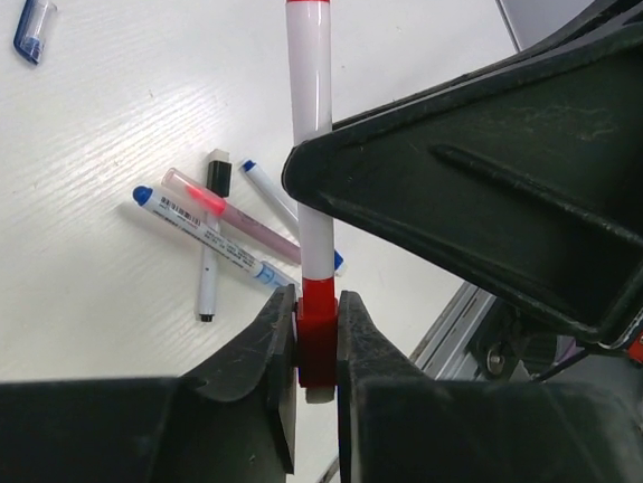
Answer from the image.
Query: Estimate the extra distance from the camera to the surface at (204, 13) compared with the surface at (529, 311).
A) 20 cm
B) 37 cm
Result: A)
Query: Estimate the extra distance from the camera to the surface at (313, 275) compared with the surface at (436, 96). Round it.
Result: 3 cm
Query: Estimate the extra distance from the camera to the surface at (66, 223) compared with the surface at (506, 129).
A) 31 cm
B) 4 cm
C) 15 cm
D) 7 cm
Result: C)
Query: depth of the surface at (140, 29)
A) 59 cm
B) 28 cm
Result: B)
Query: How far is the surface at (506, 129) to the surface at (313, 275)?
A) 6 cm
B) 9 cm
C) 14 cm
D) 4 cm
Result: A)
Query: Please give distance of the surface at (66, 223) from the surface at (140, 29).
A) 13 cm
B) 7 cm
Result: A)
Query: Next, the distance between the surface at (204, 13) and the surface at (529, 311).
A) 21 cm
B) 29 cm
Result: B)
